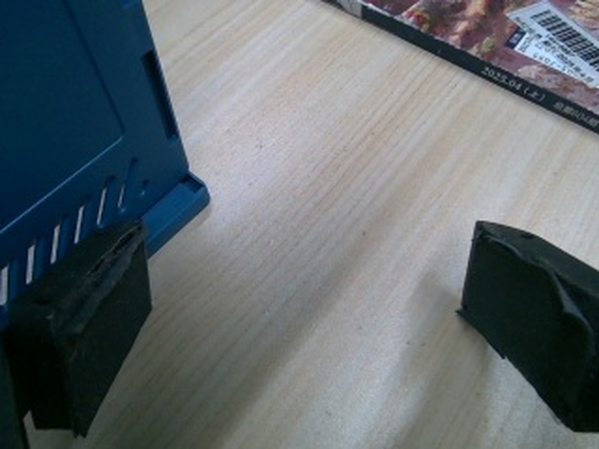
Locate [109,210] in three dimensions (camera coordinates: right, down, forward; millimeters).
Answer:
(-45, -3, 93)

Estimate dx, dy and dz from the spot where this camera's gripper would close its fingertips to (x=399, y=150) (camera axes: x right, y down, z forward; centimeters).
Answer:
(2.8, -3.0, 1.3)

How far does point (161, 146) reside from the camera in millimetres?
96

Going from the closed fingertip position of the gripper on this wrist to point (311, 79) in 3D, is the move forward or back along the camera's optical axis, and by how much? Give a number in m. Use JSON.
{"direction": "forward", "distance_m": 0.026}

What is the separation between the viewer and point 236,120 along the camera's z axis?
0.129 m

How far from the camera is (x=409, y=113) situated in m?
0.134

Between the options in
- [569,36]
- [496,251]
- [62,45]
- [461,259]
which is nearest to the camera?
[62,45]

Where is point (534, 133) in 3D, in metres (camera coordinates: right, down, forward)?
(0.074, -0.029, 0.133)

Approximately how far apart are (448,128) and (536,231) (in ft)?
0.133

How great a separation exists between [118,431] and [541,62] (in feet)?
0.552

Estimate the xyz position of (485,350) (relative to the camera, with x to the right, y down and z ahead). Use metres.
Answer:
(0.044, 0.030, 0.099)

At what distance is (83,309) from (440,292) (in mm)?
83

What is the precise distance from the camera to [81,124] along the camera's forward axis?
0.073 m

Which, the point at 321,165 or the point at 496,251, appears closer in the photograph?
the point at 496,251

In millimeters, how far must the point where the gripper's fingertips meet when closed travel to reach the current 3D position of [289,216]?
11

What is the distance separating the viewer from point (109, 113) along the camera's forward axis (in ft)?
0.253

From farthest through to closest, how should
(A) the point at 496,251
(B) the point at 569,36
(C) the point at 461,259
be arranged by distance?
1. (B) the point at 569,36
2. (C) the point at 461,259
3. (A) the point at 496,251

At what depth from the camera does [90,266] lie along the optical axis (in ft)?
0.216

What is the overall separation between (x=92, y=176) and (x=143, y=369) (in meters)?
0.045

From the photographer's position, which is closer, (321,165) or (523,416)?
(523,416)

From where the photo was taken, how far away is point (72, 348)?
56mm

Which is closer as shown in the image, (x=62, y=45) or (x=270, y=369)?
(x=62, y=45)

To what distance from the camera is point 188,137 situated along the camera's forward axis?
0.124 metres

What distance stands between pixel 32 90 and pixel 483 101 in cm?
13.0

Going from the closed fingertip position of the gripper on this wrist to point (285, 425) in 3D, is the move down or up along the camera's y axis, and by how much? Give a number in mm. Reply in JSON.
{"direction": "down", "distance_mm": 36}

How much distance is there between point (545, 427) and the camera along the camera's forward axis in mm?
92
